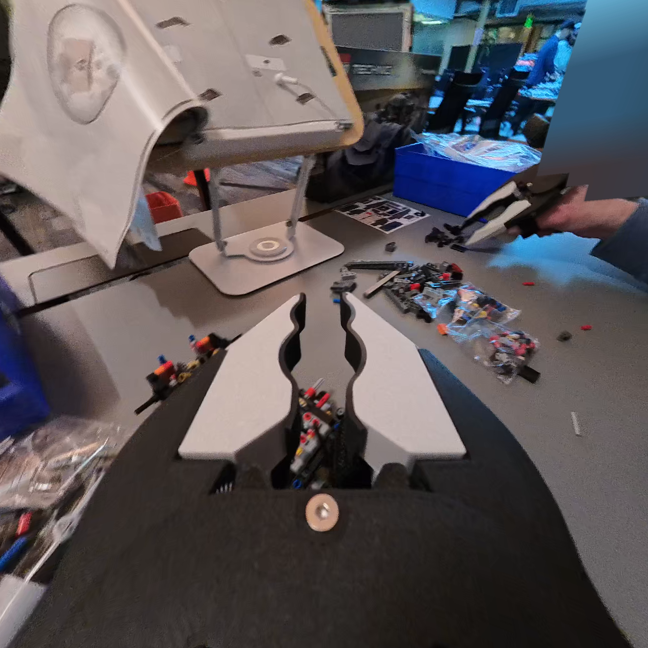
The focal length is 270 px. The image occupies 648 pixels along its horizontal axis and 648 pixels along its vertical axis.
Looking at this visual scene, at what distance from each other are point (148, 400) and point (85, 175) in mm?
217

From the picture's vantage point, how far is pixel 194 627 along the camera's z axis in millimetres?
38

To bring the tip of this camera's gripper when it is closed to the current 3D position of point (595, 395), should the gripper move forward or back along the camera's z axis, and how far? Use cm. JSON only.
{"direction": "forward", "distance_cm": 12.1}

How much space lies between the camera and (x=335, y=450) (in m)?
0.200

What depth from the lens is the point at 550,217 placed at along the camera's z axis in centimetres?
41.1

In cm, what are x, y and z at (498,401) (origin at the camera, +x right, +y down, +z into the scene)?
(17.0, 7.6, 26.5)

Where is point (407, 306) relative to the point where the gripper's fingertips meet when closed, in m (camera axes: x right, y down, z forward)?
(0.110, -0.007, 0.206)

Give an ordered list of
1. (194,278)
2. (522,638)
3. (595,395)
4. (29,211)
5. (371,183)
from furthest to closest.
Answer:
(29,211), (371,183), (194,278), (595,395), (522,638)

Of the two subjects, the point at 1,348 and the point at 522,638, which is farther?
the point at 1,348

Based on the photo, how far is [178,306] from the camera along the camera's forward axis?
359mm

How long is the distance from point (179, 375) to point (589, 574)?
32.8 centimetres

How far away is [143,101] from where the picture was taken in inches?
8.84

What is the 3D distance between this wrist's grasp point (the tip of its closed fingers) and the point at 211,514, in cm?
11.6

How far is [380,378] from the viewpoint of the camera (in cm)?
8.2

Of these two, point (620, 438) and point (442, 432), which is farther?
point (620, 438)

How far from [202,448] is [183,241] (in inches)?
20.17

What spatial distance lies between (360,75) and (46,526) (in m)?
0.744

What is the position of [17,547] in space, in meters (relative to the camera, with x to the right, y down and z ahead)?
(-0.178, 0.130, 0.158)

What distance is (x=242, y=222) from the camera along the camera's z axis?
0.552 metres

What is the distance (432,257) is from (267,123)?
0.318 meters

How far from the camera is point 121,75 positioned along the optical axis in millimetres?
225

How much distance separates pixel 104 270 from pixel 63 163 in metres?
0.190

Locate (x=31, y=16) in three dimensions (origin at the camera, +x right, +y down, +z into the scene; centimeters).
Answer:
(-25.2, -26.5, 23.4)

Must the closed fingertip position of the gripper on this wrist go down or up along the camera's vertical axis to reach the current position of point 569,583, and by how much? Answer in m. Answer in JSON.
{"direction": "down", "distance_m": 0.058}

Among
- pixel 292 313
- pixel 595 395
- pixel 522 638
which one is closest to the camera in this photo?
pixel 522 638

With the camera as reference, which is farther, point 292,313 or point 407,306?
point 407,306

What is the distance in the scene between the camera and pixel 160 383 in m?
0.241
